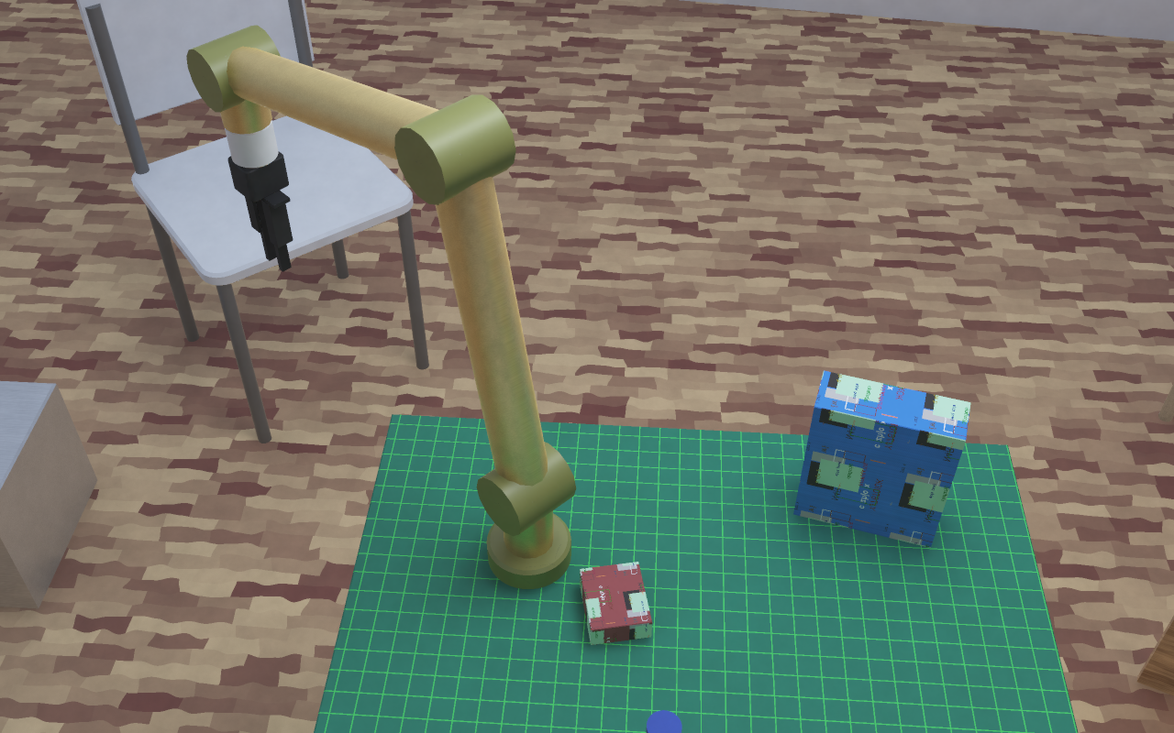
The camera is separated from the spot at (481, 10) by 12.7 ft.
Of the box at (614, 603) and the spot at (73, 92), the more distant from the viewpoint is the spot at (73, 92).
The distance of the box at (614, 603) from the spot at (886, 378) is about 4.9 ft.
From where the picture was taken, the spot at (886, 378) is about 8.8 ft away.
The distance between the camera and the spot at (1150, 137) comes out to 11.0 ft.
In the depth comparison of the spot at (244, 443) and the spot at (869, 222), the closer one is the spot at (244, 443).
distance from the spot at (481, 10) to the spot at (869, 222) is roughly 4.9 ft
